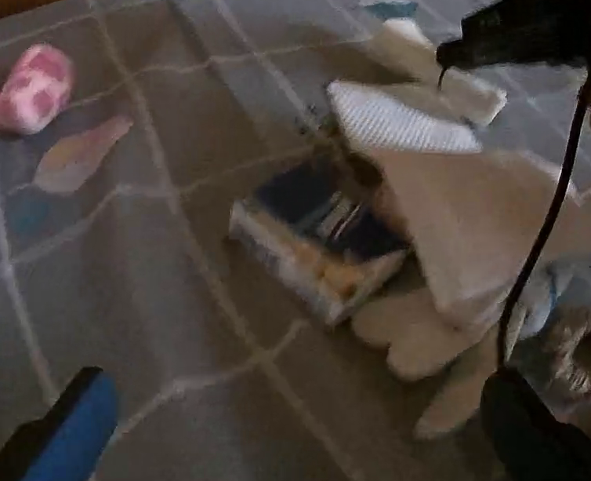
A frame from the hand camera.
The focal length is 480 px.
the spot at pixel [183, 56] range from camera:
13 in.
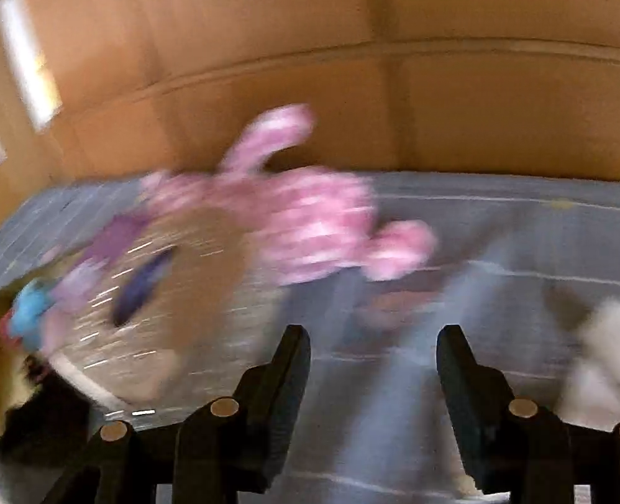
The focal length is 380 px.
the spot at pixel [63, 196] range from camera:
31 in.
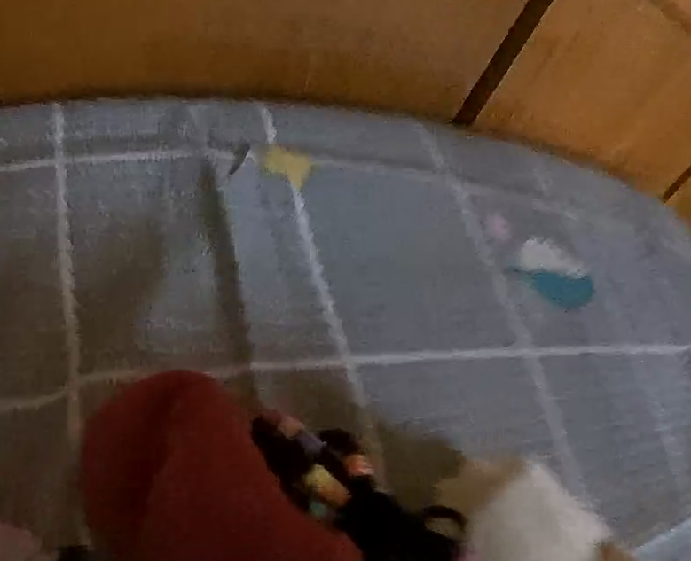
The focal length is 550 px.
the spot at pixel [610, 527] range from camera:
9 in.
